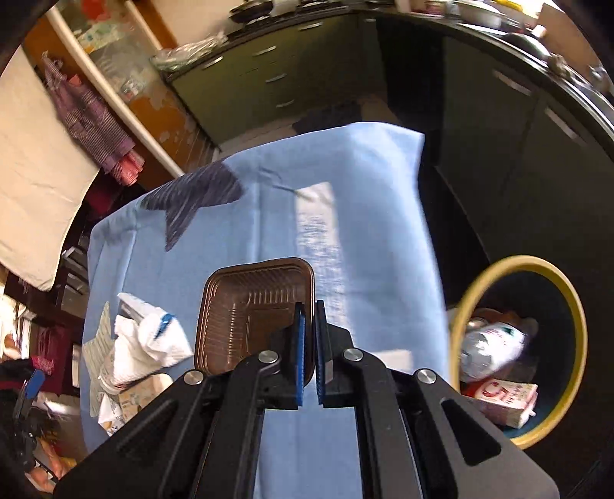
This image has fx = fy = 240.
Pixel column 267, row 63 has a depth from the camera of 1.133 meters.
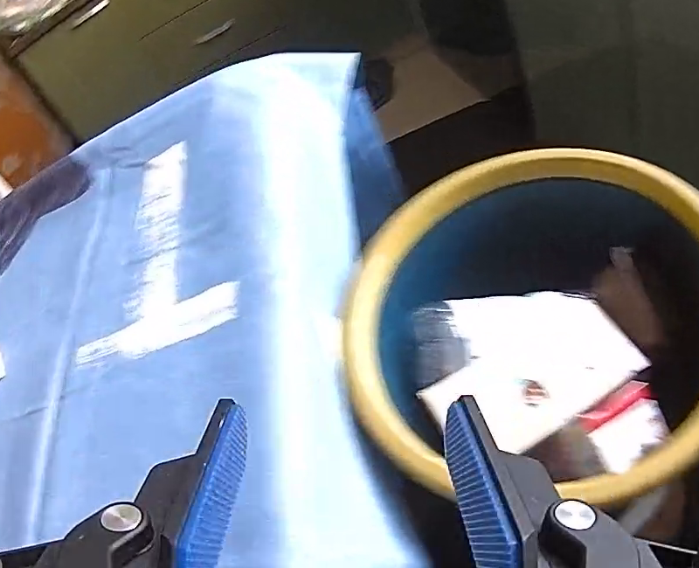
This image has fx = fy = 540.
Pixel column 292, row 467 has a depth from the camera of 0.214 meters.
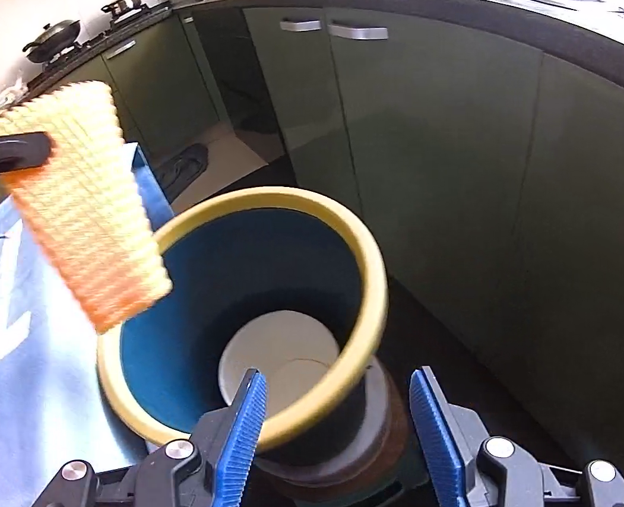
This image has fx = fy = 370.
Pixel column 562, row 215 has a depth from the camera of 0.342 meters.
